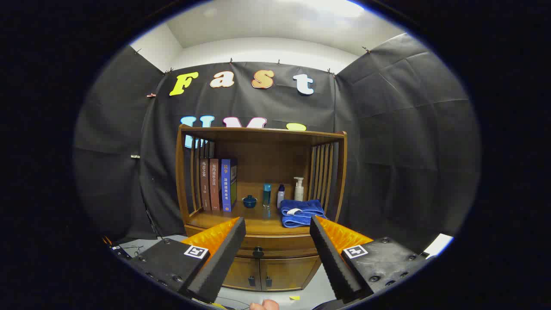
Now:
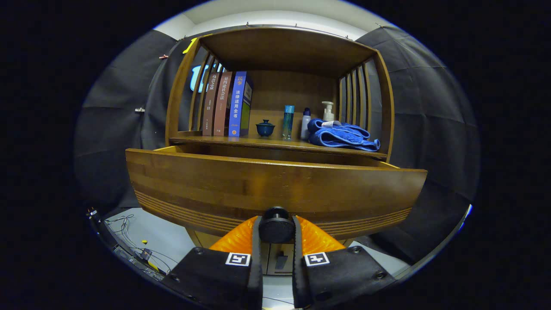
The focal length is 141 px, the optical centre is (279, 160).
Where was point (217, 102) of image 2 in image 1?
[210, 186]
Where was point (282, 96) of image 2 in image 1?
[262, 168]
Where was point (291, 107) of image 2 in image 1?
[268, 187]
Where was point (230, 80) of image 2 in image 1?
[218, 168]
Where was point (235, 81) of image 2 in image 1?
[222, 169]
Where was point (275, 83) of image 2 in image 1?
[255, 156]
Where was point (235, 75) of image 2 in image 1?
[221, 163]
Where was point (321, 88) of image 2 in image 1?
[295, 158]
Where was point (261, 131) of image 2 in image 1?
[246, 205]
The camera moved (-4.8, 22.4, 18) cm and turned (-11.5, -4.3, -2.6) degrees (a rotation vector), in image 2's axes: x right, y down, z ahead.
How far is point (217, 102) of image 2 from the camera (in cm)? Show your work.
In image 1: (210, 186)
Lens distortion: too large to triangulate
Estimated depth ≈ 40.2 cm
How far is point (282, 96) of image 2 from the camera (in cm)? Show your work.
In image 1: (262, 168)
Lens distortion: too large to triangulate
Estimated depth ≈ 56.2 cm
